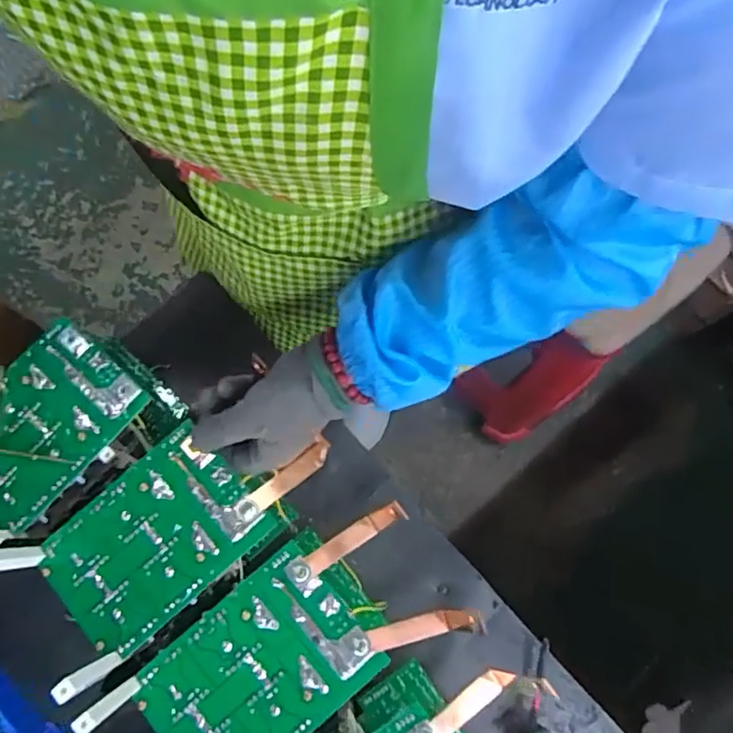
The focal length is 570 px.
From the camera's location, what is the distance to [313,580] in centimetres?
41.7

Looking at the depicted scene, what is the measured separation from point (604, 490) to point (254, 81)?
1.222m

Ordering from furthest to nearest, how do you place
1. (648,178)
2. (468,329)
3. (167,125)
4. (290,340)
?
(290,340)
(468,329)
(648,178)
(167,125)

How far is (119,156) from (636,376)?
4.380 ft

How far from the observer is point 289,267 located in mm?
458

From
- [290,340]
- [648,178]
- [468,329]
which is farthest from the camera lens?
[290,340]

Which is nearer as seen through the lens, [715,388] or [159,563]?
[159,563]

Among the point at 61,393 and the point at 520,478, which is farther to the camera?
the point at 520,478

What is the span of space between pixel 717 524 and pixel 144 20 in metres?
1.477

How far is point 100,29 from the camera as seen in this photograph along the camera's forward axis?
203mm

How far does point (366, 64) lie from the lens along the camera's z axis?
20.6cm

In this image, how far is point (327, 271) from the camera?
0.453 m

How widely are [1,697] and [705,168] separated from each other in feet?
2.046

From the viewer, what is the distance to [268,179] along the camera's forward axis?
28.7cm

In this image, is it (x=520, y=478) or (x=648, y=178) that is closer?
(x=648, y=178)

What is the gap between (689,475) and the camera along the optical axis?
1.382 metres

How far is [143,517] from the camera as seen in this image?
418 millimetres

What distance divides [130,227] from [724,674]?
5.310 feet

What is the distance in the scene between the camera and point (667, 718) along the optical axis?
1.147 meters

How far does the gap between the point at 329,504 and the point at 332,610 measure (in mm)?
164

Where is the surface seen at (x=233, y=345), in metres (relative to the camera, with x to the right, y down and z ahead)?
(-0.150, -0.022, 0.615)

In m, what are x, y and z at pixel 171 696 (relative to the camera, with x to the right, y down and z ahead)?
(-0.144, 0.242, 0.384)

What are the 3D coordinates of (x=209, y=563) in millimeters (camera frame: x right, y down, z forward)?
(-122, 151, 412)
